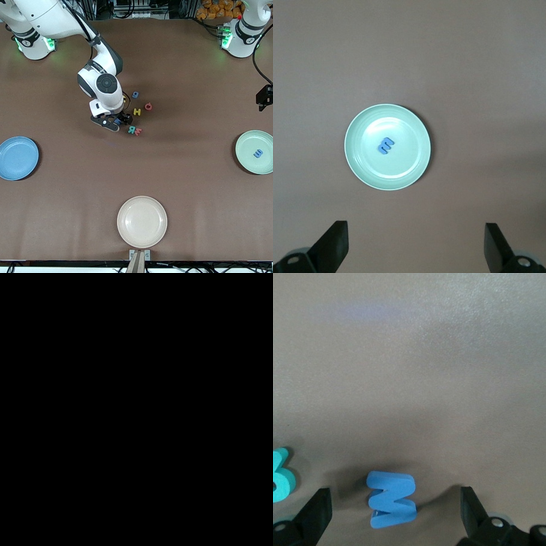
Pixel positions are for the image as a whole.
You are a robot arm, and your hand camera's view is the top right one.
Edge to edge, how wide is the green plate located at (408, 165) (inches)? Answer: 7.8 in.
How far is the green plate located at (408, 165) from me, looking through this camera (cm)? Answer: 54.9 cm.
